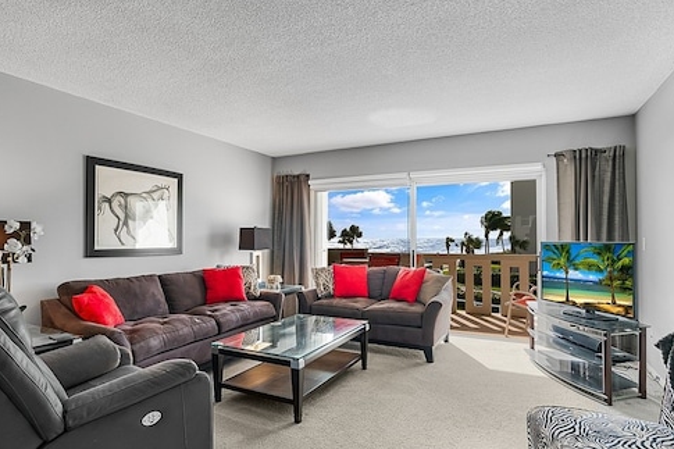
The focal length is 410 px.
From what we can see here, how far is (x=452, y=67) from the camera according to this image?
10.4 feet

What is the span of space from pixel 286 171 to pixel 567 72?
13.2 ft

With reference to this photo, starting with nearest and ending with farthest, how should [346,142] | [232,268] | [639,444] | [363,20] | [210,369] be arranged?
[639,444]
[363,20]
[210,369]
[232,268]
[346,142]

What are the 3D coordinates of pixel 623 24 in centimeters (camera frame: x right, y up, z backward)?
(172, 120, -261)

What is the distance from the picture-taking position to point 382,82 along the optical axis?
345 centimetres

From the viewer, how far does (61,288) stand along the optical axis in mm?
3263

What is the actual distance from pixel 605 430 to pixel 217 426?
213 cm

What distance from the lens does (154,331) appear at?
3.15 m

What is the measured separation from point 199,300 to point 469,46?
11.5 feet

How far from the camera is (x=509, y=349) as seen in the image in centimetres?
452

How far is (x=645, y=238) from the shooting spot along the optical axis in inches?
168

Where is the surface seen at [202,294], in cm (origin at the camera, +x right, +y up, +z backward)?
(-151, -78, -445)

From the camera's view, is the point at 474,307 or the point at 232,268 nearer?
the point at 232,268

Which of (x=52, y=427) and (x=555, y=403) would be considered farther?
(x=555, y=403)

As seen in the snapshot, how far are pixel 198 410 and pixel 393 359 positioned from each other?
2597mm

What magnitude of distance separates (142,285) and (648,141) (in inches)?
199

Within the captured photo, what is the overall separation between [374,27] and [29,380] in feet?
8.12

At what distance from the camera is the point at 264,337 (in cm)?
328

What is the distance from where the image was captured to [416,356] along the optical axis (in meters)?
4.20

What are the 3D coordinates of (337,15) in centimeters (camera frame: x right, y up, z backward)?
(-1, 121, -241)

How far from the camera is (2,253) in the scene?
2.60 m

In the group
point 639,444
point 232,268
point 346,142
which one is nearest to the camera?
point 639,444

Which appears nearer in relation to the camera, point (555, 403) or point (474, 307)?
point (555, 403)
